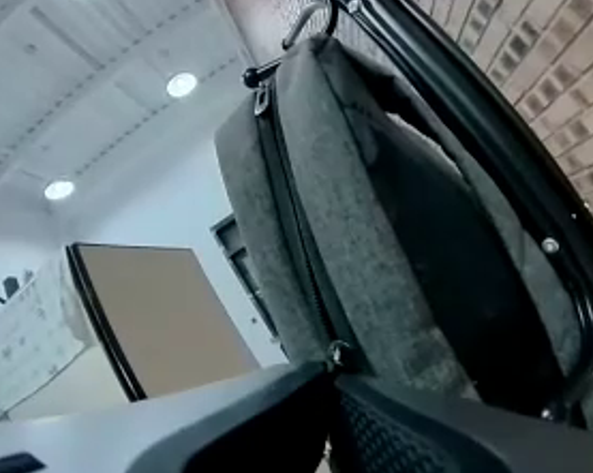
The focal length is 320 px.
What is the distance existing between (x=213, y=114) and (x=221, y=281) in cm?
293.5

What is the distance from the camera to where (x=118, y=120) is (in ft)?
16.794

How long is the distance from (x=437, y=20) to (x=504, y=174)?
2.692ft

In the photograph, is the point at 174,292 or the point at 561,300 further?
the point at 174,292

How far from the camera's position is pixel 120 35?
3801mm

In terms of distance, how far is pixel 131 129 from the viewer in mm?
5518

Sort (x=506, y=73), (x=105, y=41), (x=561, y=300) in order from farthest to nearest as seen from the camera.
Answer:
1. (x=105, y=41)
2. (x=506, y=73)
3. (x=561, y=300)

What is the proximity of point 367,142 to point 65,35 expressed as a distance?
5.117 m

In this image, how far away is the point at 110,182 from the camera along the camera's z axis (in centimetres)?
559.8

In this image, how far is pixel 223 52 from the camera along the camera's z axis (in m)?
5.071

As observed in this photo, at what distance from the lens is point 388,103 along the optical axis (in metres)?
0.172

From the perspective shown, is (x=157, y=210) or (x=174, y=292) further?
(x=157, y=210)

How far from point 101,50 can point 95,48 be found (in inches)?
4.06

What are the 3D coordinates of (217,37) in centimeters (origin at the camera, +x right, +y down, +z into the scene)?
(-135.7, -319.3, 466.6)

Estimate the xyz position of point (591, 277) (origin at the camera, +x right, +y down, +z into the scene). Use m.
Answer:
(0.200, 0.033, 0.169)

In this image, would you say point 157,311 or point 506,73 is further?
point 157,311

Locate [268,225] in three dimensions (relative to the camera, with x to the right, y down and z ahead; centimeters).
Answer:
(-1.3, -0.5, 14.9)

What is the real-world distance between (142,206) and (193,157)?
4.184ft

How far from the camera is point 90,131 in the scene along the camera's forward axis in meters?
4.943

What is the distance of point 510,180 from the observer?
0.186 metres

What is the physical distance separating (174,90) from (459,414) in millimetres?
6044

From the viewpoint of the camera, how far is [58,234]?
18.301 feet

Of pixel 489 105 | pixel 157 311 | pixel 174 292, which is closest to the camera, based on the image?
pixel 489 105
